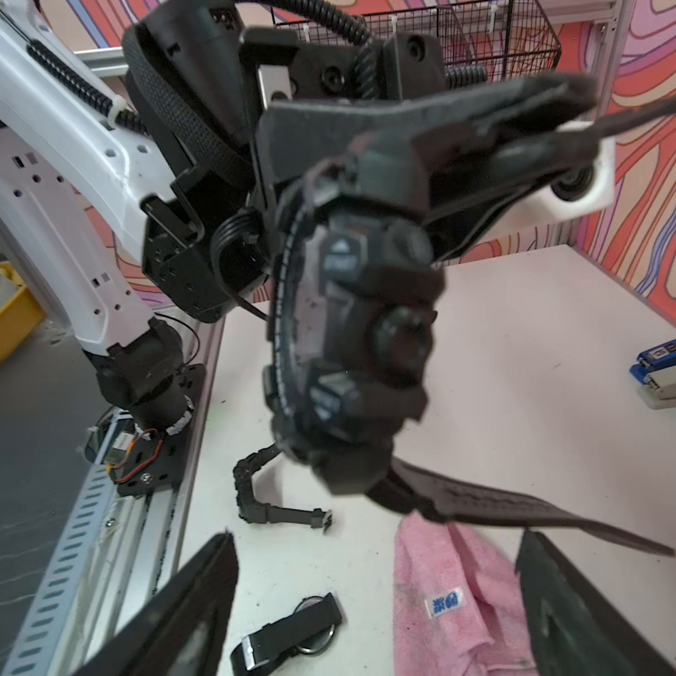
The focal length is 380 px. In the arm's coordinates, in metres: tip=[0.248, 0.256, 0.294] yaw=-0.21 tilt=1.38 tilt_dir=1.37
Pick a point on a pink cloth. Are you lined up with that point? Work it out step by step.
Pink cloth: pixel (457, 601)
Where the gripper would land if it went straight down: (383, 553)
Gap right in the image: about 0.051 m
Gap up in the image: about 0.074 m, after correcting for the viewing angle (in raw pixels, the point is below the landing spot)
Image right, in the arm's axes = (cos(yaw), sin(yaw)) = (cos(-0.21), sin(-0.21)) = (0.978, -0.208)
Image up, in the arm's axes = (-sin(yaw), cos(yaw)) = (0.208, 0.978)
Move = gap right * image right + gap up * image up = 0.051 * (0.978, -0.208) + 0.074 * (0.208, 0.978) = (0.065, 0.062) m
Goal = tip + move = (0.248, 0.256) + (0.065, 0.062) = (0.313, 0.318) m
Distance to move = sqrt(0.065^2 + 0.062^2) = 0.090 m
Lined up (within 0.02 m)? 0.090 >= 0.02, so no
